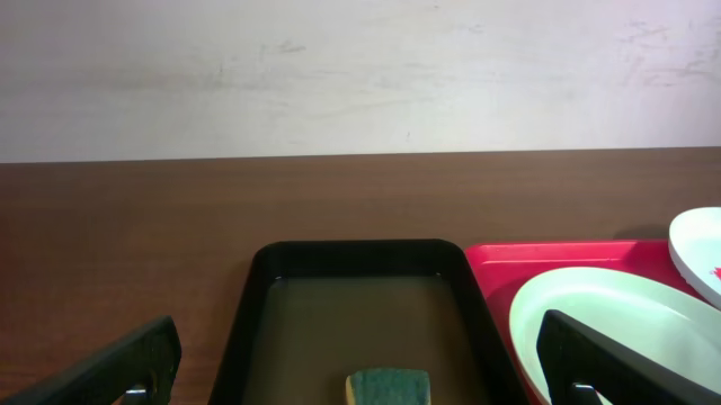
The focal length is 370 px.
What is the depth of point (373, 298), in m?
0.332
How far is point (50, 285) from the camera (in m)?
0.353
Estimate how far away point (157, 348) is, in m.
0.085
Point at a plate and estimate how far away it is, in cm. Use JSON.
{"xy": [639, 311], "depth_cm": 32.1}
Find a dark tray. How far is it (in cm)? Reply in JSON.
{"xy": [354, 305], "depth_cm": 32.5}
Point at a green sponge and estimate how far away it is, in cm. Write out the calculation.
Position in the image: (379, 386)
Endpoints: (346, 386), (429, 386)
Apparent size = 429 − 346 = 83 px
Real size ≈ 5.2 cm
Depth = focal length × real size / apparent size = 370 × 5.2 / 83 = 23.2 cm
